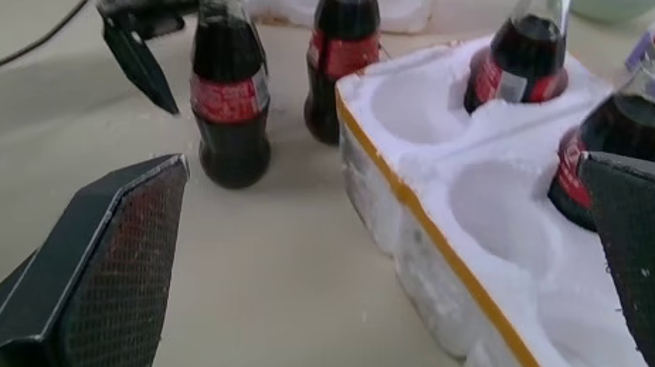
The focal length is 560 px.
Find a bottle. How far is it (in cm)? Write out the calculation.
Position in the image: (343, 46)
Opposite edges: (314, 27), (378, 40)
Size in the image = sqrt((378 - 314)**2 + (40 - 27)**2) = 65 px
Actual size ~ 4.8 cm
Depth = focal length * actual size / size in the image = 560 * 4.8 / 65 = 41.4 cm
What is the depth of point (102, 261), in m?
0.066
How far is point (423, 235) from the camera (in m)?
0.317
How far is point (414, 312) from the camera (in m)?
0.367
